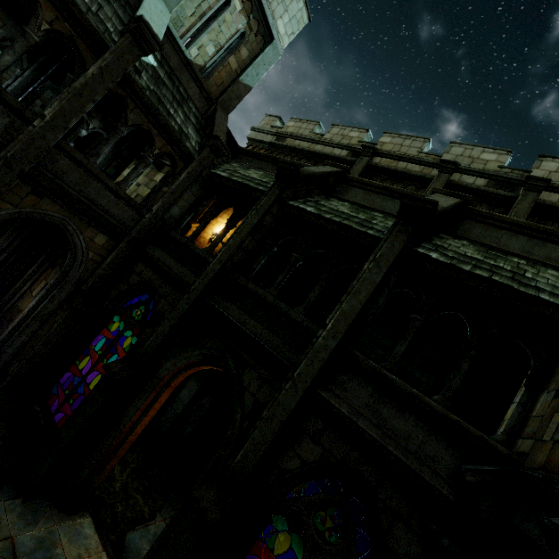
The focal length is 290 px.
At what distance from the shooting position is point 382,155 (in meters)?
12.8

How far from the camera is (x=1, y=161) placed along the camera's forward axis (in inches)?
239

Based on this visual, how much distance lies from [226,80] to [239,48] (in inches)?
46.3

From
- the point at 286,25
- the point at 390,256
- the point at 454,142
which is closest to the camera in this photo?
the point at 390,256

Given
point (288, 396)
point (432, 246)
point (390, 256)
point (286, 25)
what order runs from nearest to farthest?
point (288, 396)
point (390, 256)
point (432, 246)
point (286, 25)

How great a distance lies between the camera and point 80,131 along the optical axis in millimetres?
11543

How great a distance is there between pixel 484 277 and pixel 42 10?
1033cm

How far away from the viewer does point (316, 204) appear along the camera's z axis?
7816 mm

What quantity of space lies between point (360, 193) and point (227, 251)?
4.41 m

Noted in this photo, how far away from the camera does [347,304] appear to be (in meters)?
5.44

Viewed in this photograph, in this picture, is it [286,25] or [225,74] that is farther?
[286,25]

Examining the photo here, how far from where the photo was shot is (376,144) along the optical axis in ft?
43.5

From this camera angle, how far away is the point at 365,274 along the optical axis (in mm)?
5581

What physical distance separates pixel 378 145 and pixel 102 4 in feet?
35.9

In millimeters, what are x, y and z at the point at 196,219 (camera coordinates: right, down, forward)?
(-4616, -3330, 15942)

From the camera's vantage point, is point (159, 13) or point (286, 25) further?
point (286, 25)

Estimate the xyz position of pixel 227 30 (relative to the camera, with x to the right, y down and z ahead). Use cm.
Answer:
(-175, -844, 968)

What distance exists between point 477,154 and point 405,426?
11.3m

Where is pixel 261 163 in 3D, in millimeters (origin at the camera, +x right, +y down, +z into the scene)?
(-684, -4492, 11060)

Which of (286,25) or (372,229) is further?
(286,25)

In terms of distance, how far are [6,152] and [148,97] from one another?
3.48 m

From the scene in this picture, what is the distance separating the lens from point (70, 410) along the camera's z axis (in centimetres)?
909

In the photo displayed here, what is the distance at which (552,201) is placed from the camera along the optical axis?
9269 mm
